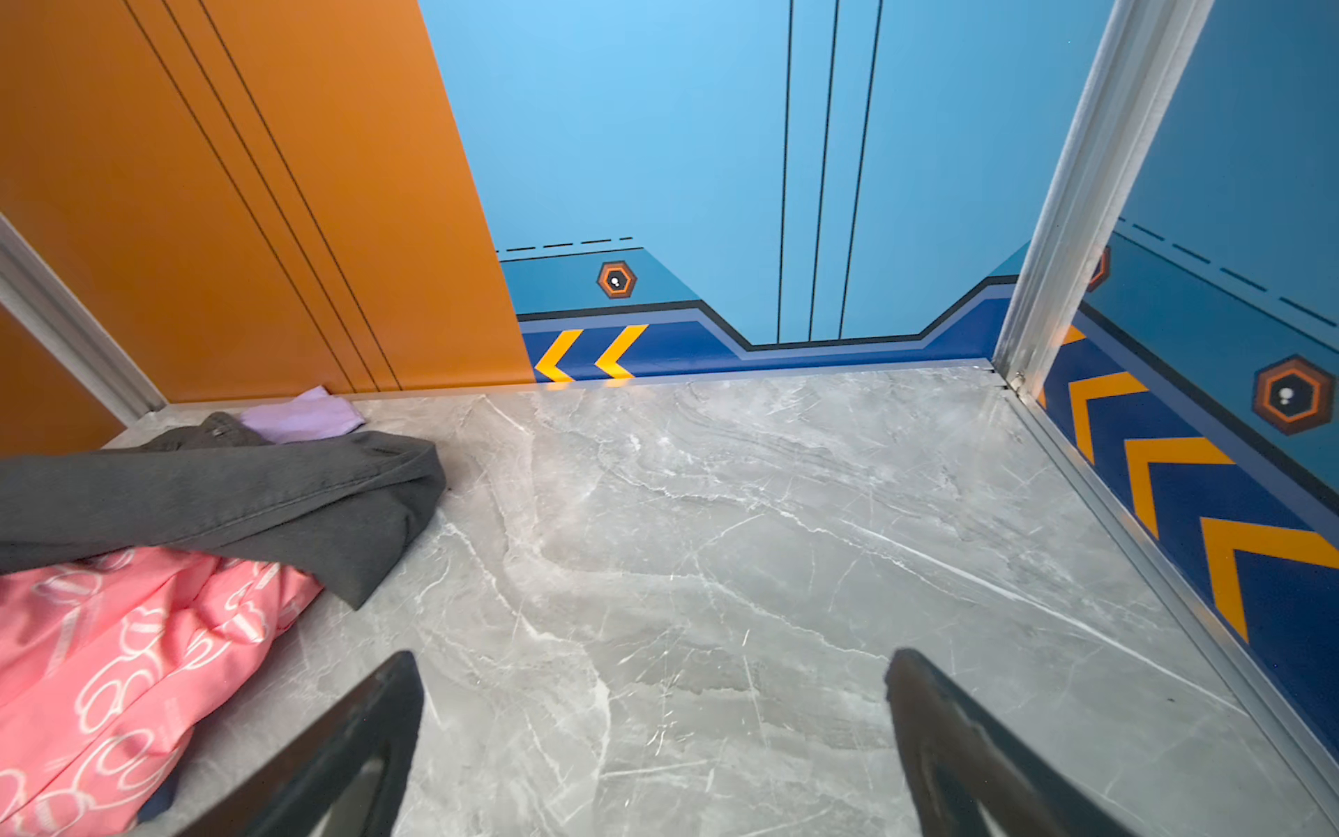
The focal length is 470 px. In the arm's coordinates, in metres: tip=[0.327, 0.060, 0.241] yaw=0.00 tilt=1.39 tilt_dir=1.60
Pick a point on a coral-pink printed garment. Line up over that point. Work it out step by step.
Coral-pink printed garment: at (137, 635)
Where the gripper would land: below the image
Error right in the image ≈ -0.356 m
Error up in the image ≈ 0.116 m
Image right, in the arm's axes = (cos(yaw), sin(yaw)) = (cos(0.00), sin(0.00)) = (1.000, 0.000)
Image up, in the arm's axes = (-sin(yaw), cos(yaw)) = (0.000, 1.000)
Move = error right · image right + error up · image up = -0.356 · (1.000, 0.000) + 0.116 · (0.000, 1.000) = (-0.356, 0.116) m
Goal = tip + move = (0.327, 0.060) + (-0.356, 0.116) = (-0.029, 0.176) m
Distance to move = √((-0.356)² + 0.116²) = 0.374 m
Lined up already (within 0.02 m)? 0.374 ≥ 0.02, so no
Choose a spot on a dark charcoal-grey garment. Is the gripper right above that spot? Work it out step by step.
Dark charcoal-grey garment: at (323, 507)
Where the gripper would land: below the image
Error right in the image ≈ -0.287 m
Error up in the image ≈ 0.212 m
Image right, in the arm's axes = (cos(yaw), sin(yaw)) = (cos(0.00), sin(0.00)) = (1.000, 0.000)
Image up, in the arm's axes = (-sin(yaw), cos(yaw)) = (0.000, 1.000)
Move = error right · image right + error up · image up = -0.287 · (1.000, 0.000) + 0.212 · (0.000, 1.000) = (-0.287, 0.212) m
Goal = tip + move = (0.327, 0.060) + (-0.287, 0.212) = (0.040, 0.272) m
Distance to move = √((-0.287)² + 0.212²) = 0.357 m
Lined up (within 0.02 m)? 0.357 ≥ 0.02, so no
